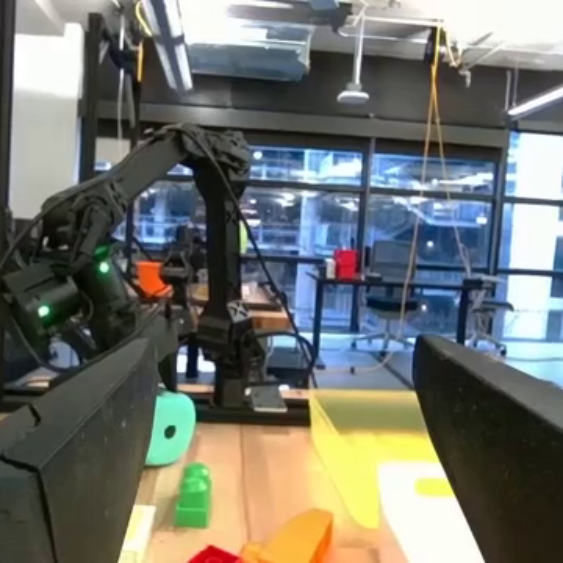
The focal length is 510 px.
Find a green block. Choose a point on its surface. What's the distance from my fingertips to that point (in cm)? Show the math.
Where the fingertips would meet: pixel (298, 365), depth: about 10.9 cm
Green block: pixel (194, 491), depth: about 49.3 cm
Ahead = object depth - fingertip depth = 49.3 - 10.9 = 38.4 cm
Right of the fingertips: about -6.3 cm
Down from the fingertips: about 18.8 cm
Distance = sqrt(ahead^2 + right^2 + down^2) = sqrt(38.4^2 + (-6.3)^2 + 18.8^2) = 43.2 cm
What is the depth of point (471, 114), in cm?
432.1
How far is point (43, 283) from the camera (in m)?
0.514
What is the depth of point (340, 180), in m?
4.311
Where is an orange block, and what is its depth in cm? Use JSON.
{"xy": [311, 521], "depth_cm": 45.7}
